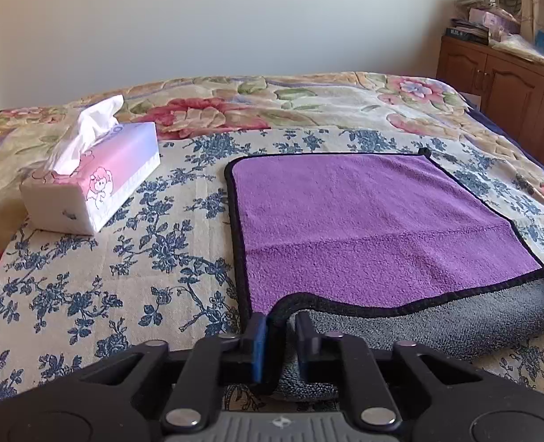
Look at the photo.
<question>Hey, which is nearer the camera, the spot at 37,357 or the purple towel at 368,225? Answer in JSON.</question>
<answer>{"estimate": "spot at 37,357"}</answer>
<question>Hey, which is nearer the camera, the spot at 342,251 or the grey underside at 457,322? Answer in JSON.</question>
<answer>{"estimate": "grey underside at 457,322"}</answer>
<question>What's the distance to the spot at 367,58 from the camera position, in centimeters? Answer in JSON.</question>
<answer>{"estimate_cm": 145.8}</answer>
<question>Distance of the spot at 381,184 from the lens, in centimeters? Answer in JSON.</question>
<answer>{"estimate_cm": 33.5}</answer>
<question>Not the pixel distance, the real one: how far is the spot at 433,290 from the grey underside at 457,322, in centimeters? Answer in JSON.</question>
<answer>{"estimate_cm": 4.1}</answer>
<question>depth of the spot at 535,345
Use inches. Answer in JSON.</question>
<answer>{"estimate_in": 6.3}</answer>
